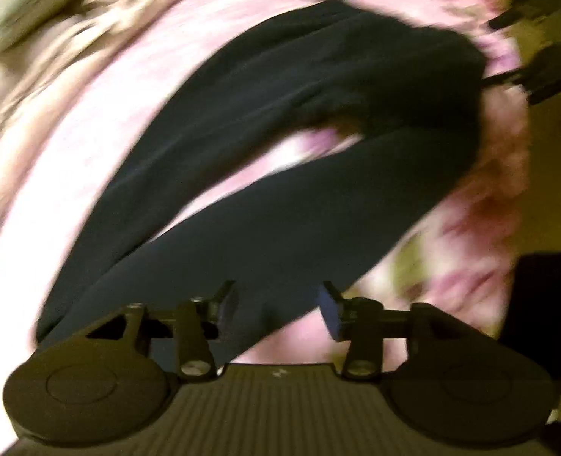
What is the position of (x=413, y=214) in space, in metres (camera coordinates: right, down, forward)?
(0.123, -0.012, 0.242)

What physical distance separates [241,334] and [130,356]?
177 millimetres

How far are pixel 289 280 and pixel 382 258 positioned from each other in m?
0.084

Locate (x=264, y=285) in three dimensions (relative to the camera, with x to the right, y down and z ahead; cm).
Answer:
(-1.4, 5.0, 24.1)

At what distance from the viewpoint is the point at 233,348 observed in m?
0.225

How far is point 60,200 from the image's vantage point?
0.322 metres

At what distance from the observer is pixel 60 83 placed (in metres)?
0.345

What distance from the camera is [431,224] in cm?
23.9

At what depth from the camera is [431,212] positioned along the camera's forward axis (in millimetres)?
242

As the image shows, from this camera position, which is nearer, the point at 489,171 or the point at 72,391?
the point at 72,391

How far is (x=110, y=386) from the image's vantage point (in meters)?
0.050

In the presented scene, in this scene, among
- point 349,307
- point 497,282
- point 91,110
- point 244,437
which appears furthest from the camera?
point 91,110

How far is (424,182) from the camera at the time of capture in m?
0.246

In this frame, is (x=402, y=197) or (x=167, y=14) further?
(x=167, y=14)

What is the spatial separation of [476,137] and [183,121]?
0.353 m

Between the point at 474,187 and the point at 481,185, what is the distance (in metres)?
0.011

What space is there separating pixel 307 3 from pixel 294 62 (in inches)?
7.32

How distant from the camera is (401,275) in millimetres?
231

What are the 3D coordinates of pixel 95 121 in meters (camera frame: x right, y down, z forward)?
(-0.296, -0.168, 0.356)

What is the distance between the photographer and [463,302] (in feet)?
0.705

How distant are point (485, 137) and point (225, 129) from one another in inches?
12.11

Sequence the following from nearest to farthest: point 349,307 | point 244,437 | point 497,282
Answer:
1. point 244,437
2. point 349,307
3. point 497,282

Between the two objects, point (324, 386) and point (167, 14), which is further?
point (167, 14)
